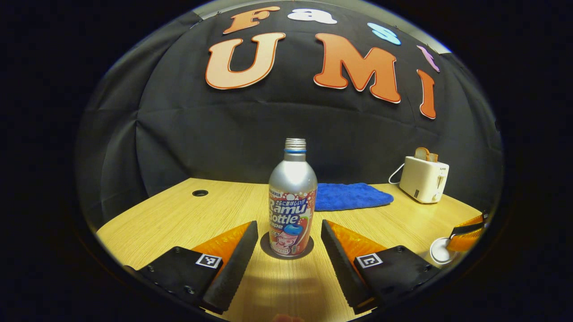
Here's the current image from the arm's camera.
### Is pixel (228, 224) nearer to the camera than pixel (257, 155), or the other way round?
pixel (228, 224)

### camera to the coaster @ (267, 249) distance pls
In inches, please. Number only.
7.6

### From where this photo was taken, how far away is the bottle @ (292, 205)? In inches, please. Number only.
6.2

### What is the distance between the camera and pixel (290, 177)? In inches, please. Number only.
6.1

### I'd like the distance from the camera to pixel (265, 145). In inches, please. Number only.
18.9

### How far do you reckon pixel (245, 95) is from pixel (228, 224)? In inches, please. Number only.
17.2

